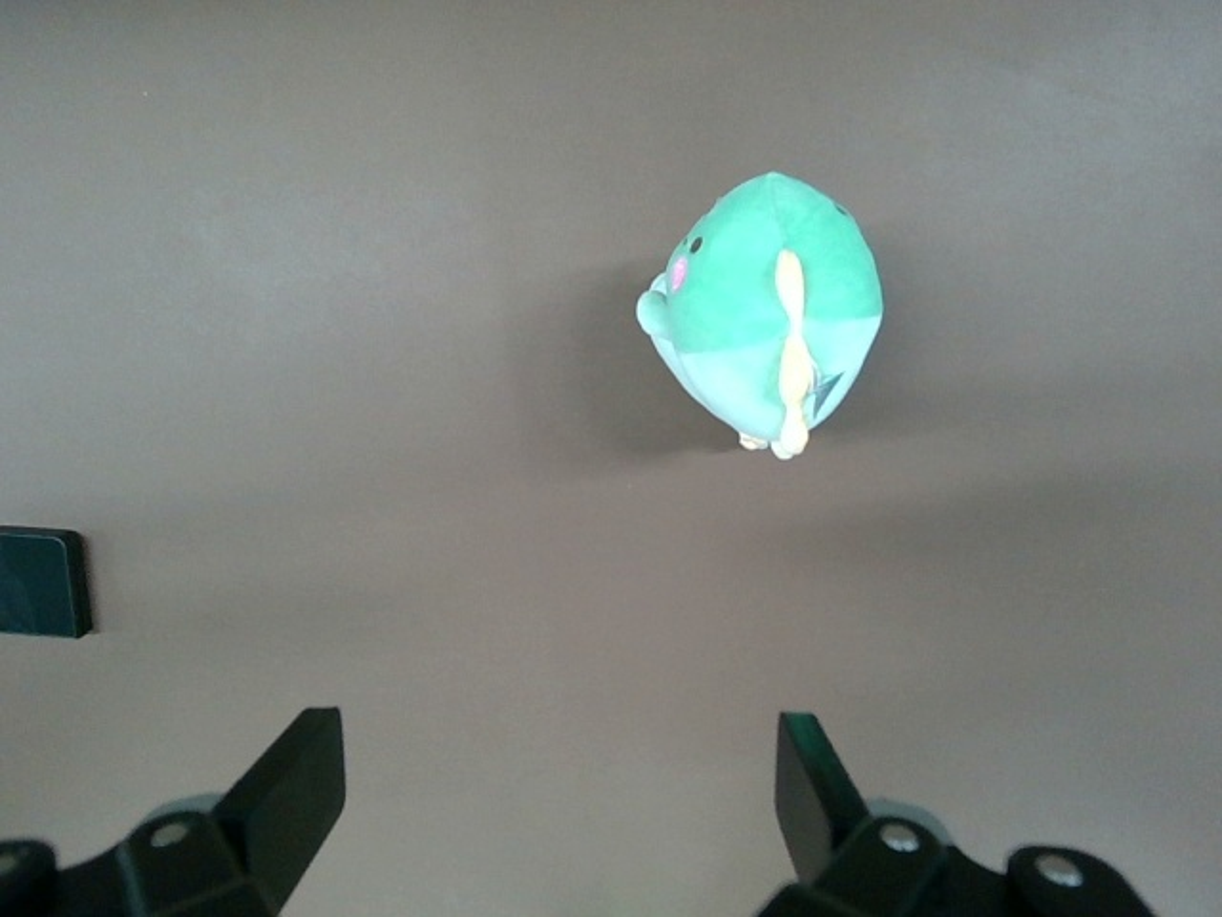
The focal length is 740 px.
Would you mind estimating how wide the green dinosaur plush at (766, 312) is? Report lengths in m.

Maybe 0.105m.

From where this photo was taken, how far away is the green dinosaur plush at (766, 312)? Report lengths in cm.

It's about 32.8cm away.

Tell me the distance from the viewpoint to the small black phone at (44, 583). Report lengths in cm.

It's about 55.7cm away.

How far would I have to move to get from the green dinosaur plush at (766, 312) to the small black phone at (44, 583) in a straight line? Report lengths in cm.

About 57.3cm, straight-line.

